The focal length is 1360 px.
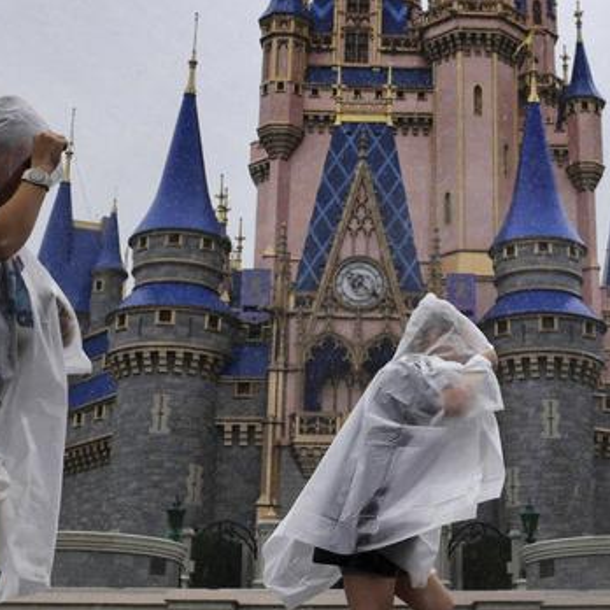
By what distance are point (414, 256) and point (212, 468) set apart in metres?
8.88

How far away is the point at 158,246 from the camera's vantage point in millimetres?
39160

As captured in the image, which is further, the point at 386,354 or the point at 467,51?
the point at 467,51

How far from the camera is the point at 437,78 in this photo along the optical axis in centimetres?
4640

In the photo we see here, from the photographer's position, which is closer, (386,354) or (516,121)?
(386,354)

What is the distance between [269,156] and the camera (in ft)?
154

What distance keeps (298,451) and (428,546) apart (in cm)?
3165

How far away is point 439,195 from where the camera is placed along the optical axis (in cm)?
4493

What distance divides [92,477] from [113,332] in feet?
13.9

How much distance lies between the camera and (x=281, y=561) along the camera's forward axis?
5373mm

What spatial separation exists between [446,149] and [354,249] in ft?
22.4

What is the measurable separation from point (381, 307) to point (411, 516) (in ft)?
112

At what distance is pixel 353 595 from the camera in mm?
5209

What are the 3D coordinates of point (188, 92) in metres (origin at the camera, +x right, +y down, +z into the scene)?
(-3.64, -6.65, 42.30)

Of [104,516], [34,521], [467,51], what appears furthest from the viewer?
[467,51]

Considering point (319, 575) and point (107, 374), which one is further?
point (107, 374)

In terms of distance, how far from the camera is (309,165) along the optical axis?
46398mm

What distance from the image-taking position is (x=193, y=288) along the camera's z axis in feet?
127

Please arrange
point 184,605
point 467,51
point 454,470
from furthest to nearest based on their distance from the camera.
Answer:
point 467,51, point 184,605, point 454,470

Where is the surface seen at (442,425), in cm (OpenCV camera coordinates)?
(54, 47, 539)

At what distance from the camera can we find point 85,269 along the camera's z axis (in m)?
50.1

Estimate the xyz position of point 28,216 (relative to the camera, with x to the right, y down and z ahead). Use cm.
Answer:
(-80, -26, 401)

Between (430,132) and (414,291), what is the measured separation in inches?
332
